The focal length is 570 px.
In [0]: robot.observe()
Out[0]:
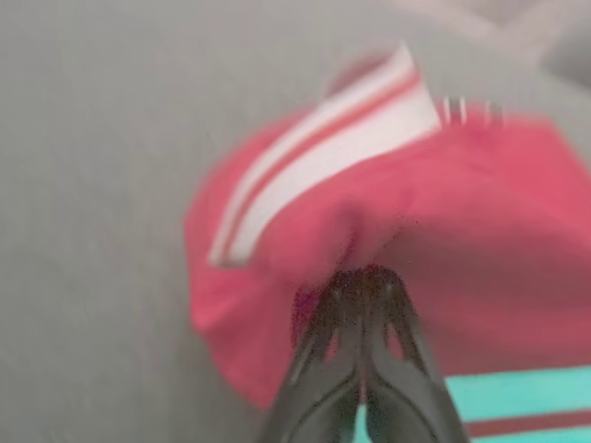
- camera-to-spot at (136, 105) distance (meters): 0.303
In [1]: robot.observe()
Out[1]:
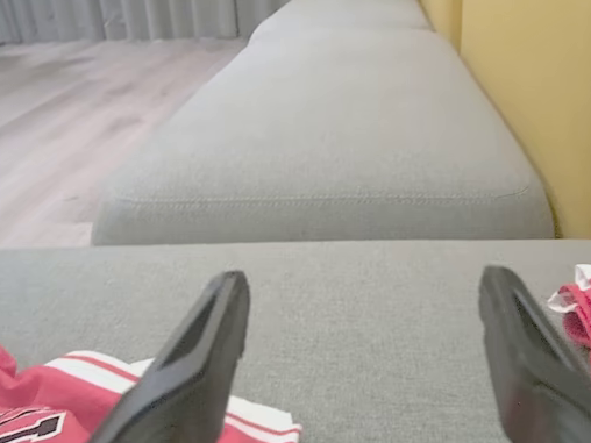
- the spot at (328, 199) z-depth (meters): 0.663
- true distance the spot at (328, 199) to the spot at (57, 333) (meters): 0.355
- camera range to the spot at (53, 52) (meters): 3.576
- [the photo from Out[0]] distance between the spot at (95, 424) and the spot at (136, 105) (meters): 0.169
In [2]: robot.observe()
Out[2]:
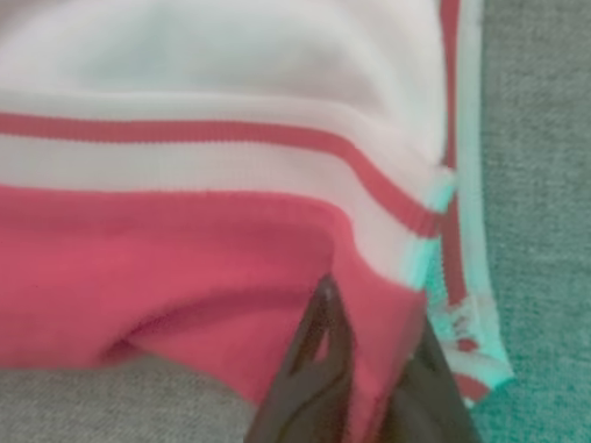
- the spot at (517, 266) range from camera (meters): 0.097
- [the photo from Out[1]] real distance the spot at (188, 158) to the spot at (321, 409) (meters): 0.500
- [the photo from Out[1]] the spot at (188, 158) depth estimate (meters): 0.741
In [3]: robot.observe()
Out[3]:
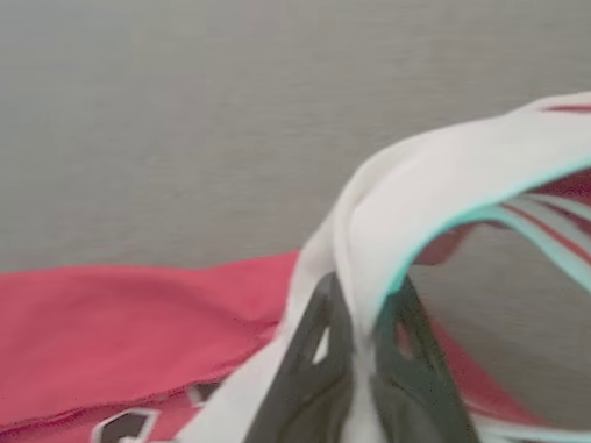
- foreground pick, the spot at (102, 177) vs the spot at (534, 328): spot at (534, 328)
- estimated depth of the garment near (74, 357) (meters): 0.292
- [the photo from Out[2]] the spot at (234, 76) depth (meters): 0.095
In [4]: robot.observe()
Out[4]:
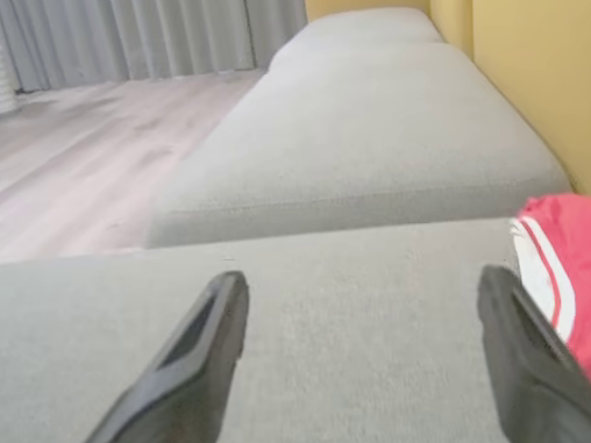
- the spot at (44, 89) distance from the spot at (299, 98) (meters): 3.569
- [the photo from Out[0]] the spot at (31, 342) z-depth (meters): 0.210
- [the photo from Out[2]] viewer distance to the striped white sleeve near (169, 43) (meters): 0.096
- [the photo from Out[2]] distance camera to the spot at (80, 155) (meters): 0.104
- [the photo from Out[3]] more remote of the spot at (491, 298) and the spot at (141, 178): spot at (141, 178)
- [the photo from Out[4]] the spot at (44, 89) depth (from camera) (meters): 4.140
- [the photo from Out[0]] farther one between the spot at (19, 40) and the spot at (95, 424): spot at (19, 40)
